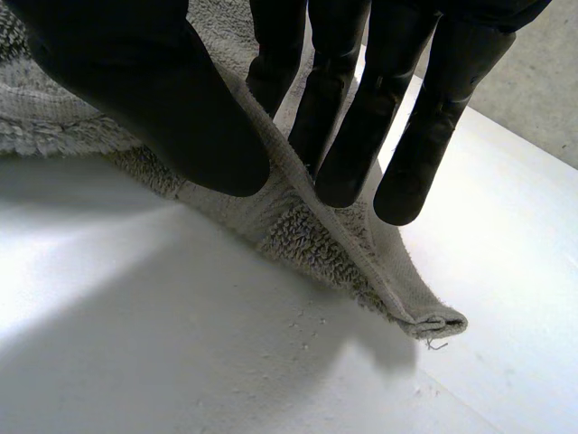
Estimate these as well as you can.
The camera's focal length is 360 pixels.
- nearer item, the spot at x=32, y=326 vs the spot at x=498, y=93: the spot at x=32, y=326
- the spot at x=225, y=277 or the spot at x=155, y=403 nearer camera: the spot at x=155, y=403
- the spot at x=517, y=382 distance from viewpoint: 14.2 cm
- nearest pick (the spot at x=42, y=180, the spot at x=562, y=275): the spot at x=42, y=180
